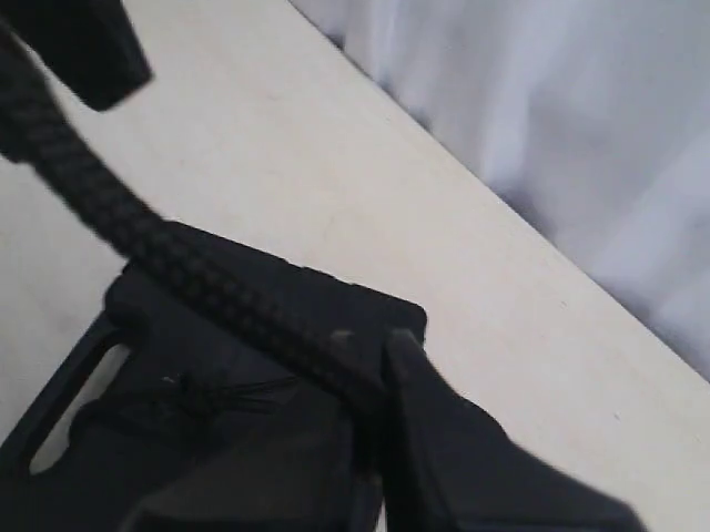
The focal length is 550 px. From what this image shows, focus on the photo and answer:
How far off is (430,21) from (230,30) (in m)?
0.26

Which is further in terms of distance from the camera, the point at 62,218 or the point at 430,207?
the point at 430,207

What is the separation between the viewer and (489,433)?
0.246ft

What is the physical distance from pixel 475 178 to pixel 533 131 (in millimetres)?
84

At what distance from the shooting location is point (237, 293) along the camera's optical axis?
77 millimetres

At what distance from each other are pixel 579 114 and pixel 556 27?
71 mm

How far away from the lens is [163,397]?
0.32 m

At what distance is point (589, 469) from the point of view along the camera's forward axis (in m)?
0.39

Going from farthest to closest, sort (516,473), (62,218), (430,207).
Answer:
(430,207) > (62,218) > (516,473)

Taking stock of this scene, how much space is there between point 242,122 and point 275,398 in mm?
330

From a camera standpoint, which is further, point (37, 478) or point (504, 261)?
point (504, 261)

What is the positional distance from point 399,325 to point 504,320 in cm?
12.3

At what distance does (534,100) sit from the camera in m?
0.48

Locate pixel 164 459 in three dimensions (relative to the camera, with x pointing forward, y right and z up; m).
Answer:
(0.301, -0.103, -0.118)

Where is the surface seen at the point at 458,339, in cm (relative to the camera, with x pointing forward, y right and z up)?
(44.3, 8.5, -7.8)

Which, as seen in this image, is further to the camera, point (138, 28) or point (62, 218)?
point (138, 28)

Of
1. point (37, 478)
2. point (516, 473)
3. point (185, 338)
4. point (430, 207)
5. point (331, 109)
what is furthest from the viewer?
point (331, 109)

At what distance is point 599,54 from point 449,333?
240 mm

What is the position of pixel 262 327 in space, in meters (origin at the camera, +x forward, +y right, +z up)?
(0.080, -0.013, -0.012)

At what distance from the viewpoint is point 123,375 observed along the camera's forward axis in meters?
0.33

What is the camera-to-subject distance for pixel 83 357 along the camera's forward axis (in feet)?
1.16

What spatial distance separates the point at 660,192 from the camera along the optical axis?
420 mm

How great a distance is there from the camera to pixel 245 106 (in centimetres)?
58.2
